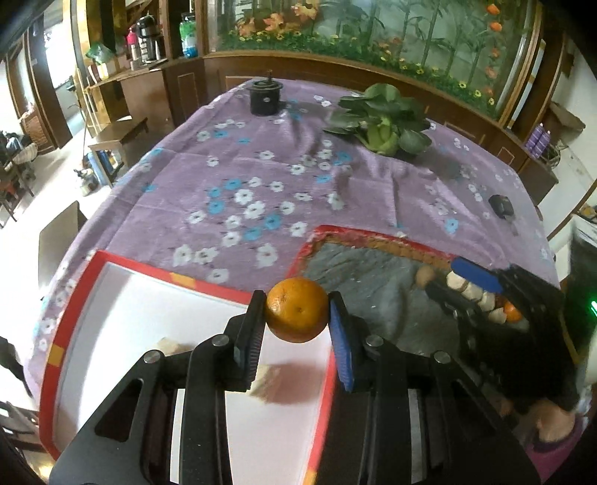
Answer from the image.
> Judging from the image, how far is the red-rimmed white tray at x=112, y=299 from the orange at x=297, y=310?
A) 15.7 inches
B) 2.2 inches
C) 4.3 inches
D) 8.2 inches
D
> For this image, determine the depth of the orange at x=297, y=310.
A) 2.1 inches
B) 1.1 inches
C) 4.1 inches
C
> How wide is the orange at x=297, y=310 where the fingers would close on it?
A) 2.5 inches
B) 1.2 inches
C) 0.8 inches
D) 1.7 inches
B
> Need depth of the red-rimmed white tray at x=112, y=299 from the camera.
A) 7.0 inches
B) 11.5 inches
A
